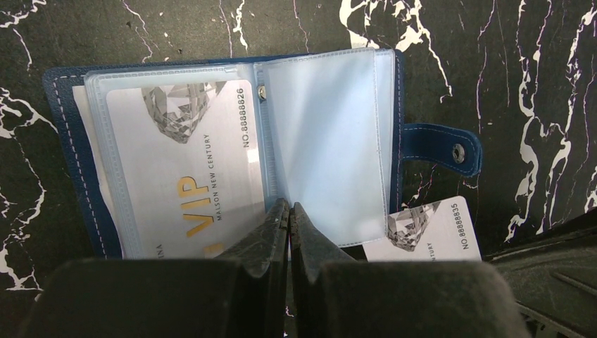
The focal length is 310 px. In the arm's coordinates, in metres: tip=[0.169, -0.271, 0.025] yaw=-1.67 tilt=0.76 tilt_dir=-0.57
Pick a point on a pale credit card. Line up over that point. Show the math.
Pale credit card: at (185, 129)
Where the gripper would land: (281, 202)
Gap right in the image ≈ -0.045 m
Gap up in the image ≈ 0.039 m
Image right, in the arm's axes = (cos(yaw), sin(yaw)) = (cos(-1.67), sin(-1.67)) = (-0.099, -0.995)
Image up, in the arm's axes = (-sin(yaw), cos(yaw)) = (0.995, -0.099)
Move = gap right × image right + gap up × image up = -0.045 × (-0.099, -0.995) + 0.039 × (0.995, -0.099) = (0.043, 0.041) m
New position = tip + move = (0.169, -0.271) + (0.043, 0.041) = (0.212, -0.230) m
Length of the move = √(0.043² + 0.041²) = 0.059 m
Lined up before moving (within 0.02 m)? 0.059 ≥ 0.02, so no
